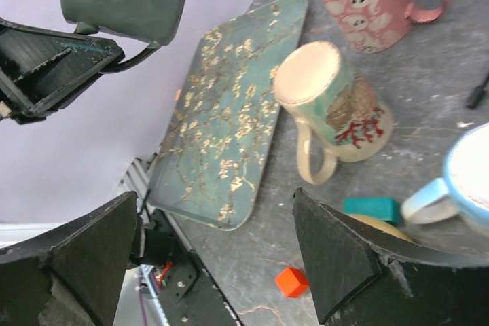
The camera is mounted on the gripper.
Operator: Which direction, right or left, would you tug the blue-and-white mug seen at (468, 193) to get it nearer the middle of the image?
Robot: Left.
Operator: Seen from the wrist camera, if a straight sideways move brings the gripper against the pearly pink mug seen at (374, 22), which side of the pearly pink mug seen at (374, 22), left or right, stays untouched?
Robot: Right.
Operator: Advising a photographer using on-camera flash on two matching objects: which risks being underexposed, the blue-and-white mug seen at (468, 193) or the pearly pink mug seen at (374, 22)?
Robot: The pearly pink mug.
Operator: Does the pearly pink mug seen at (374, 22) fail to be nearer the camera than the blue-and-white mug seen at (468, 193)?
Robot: Yes.
